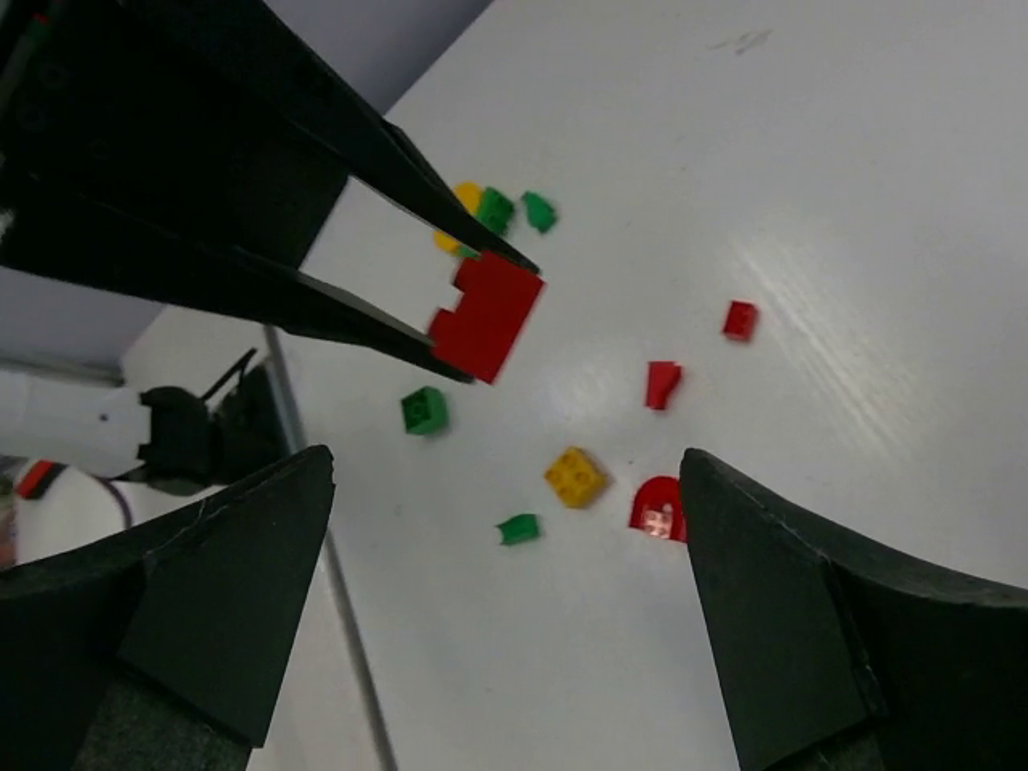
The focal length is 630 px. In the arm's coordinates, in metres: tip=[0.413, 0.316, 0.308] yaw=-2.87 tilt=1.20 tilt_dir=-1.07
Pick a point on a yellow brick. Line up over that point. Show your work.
Yellow brick: at (575, 477)
Spot straight below the gripper: (761, 519)
Error right in the image ≈ -0.118 m
Error up in the image ≈ 0.031 m
Image right, in the arm's axes = (cos(yaw), sin(yaw)) = (cos(-2.87), sin(-2.87)) = (-0.963, -0.268)
Image up, in the arm's axes = (-sin(yaw), cos(yaw)) = (0.268, -0.963)
Move = error right * image right + error up * image up = -0.118 * (-0.963, -0.268) + 0.031 * (0.268, -0.963) = (0.122, 0.002) m
Goal = tip + move = (0.413, 0.316) + (0.122, 0.002) = (0.535, 0.318) m
Length of the move = sqrt(0.122^2 + 0.002^2) = 0.122 m
Lined up already (within 0.02 m)? 0.122 >= 0.02, so no
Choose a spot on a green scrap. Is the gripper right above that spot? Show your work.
Green scrap: at (540, 209)
Spot straight below the gripper: (761, 519)
Error right in the image ≈ -0.146 m
Error up in the image ≈ 0.249 m
Image right, in the arm's axes = (cos(yaw), sin(yaw)) = (cos(-2.87), sin(-2.87)) = (-0.963, -0.268)
Image up, in the arm's axes = (-sin(yaw), cos(yaw)) = (0.268, -0.963)
Move = error right * image right + error up * image up = -0.146 * (-0.963, -0.268) + 0.249 * (0.268, -0.963) = (0.207, -0.201) m
Goal = tip + move = (0.413, 0.316) + (0.207, -0.201) = (0.620, 0.115) m
Length of the move = sqrt(0.207^2 + (-0.201)^2) = 0.289 m
Lined up (within 0.02 m)? 0.289 >= 0.02, so no
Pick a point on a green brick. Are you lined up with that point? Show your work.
Green brick: at (426, 416)
Spot straight below the gripper: (761, 519)
Error right in the image ≈ -0.257 m
Error up in the image ≈ 0.089 m
Image right, in the arm's axes = (cos(yaw), sin(yaw)) = (cos(-2.87), sin(-2.87)) = (-0.963, -0.268)
Image up, in the arm's axes = (-sin(yaw), cos(yaw)) = (0.268, -0.963)
Move = error right * image right + error up * image up = -0.257 * (-0.963, -0.268) + 0.089 * (0.268, -0.963) = (0.271, -0.017) m
Goal = tip + move = (0.413, 0.316) + (0.271, -0.017) = (0.684, 0.299) m
Length of the move = sqrt(0.271^2 + (-0.017)^2) = 0.272 m
Lined up (within 0.02 m)? 0.272 >= 0.02, so no
